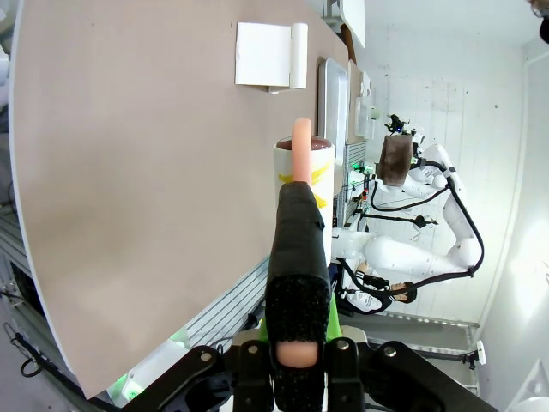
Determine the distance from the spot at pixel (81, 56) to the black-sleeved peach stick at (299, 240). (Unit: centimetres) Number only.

25.6

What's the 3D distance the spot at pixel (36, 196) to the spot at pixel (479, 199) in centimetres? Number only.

410.8

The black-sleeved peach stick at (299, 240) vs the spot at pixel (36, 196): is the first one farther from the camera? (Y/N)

N

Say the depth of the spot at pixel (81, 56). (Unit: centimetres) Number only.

21.5

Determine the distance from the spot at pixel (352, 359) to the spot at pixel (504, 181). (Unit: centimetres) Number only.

408.8

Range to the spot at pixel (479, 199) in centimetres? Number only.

327.4

